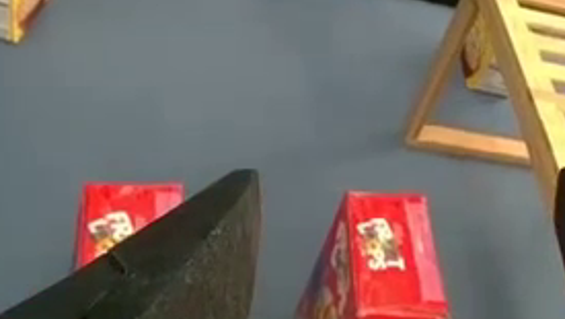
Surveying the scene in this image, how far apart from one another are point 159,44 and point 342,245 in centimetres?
29.6

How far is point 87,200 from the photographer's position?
11.48 inches

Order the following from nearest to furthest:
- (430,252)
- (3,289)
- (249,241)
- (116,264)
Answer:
1. (116,264)
2. (249,241)
3. (430,252)
4. (3,289)

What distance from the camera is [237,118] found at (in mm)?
524

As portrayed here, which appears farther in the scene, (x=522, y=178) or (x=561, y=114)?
(x=522, y=178)

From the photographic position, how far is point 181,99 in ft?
1.72

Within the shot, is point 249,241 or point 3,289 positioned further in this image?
point 3,289

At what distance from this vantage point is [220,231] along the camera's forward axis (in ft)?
0.28

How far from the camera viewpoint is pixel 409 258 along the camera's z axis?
0.31 metres

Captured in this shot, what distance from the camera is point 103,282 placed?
0.240ft

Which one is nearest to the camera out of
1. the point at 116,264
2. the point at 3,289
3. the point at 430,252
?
the point at 116,264

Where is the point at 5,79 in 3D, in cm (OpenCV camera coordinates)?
(-19.6, -5.8, 49.8)

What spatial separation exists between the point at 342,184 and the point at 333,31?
0.19 m

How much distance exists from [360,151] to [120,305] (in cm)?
46.7

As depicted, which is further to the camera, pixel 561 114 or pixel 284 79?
pixel 284 79

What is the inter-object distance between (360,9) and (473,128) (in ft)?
0.59

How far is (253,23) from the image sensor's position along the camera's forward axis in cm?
60.8

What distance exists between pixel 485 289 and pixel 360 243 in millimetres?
193

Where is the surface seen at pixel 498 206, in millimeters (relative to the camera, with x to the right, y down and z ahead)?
(171, 37, 521)

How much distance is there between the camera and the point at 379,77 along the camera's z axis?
1.962 ft

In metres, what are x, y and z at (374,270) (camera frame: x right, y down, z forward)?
(0.042, 0.049, 0.301)

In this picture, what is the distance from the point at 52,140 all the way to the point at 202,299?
0.41 m

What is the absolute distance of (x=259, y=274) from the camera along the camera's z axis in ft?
1.43
